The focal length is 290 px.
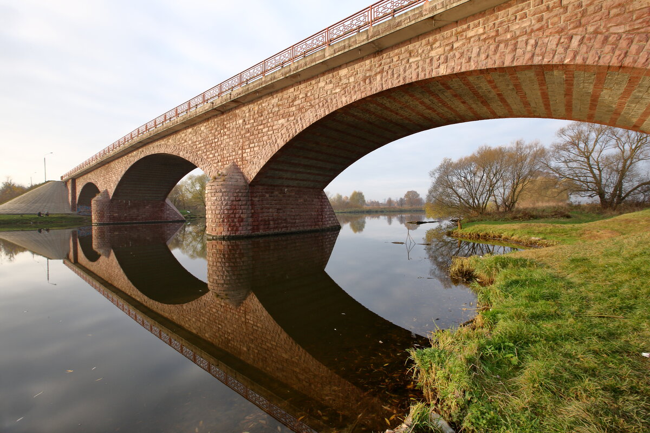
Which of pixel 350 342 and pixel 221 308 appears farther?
pixel 221 308

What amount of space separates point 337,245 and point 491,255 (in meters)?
6.88

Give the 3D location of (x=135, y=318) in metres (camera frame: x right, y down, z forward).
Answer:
(-3.25, 1.75, 4.94)

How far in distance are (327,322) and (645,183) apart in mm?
26728

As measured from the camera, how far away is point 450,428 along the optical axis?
6.82ft

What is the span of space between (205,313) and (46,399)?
7.74 feet

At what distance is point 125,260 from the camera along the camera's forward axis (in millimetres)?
10008

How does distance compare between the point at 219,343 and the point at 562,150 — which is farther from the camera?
the point at 562,150

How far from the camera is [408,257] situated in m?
10.1

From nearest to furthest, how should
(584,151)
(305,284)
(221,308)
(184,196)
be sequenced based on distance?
(221,308) < (305,284) < (584,151) < (184,196)

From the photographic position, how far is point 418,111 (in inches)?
454

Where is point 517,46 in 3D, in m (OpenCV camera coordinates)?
(4.42, -3.90, 6.61)

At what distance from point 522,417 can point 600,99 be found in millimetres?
8774

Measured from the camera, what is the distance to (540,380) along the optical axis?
2322 millimetres

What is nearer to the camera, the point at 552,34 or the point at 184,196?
the point at 552,34

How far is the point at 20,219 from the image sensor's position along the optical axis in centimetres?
3092

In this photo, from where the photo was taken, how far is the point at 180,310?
206 inches

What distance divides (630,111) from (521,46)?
11.7ft

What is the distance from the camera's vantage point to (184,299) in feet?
19.3

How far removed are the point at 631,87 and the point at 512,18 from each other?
2.94 m

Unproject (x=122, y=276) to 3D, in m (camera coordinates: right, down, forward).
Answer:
(-5.44, 1.62, 7.75)

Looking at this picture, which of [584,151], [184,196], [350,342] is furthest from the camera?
[184,196]

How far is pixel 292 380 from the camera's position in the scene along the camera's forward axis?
2973mm
